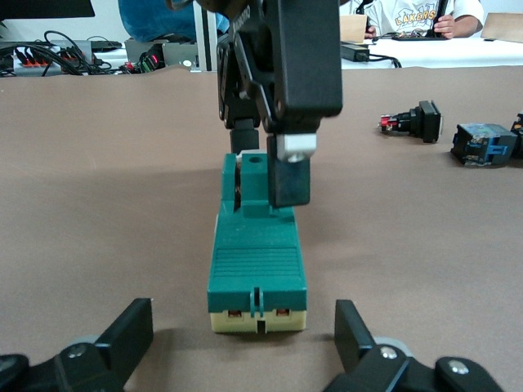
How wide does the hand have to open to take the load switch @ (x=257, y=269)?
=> About 4.2cm
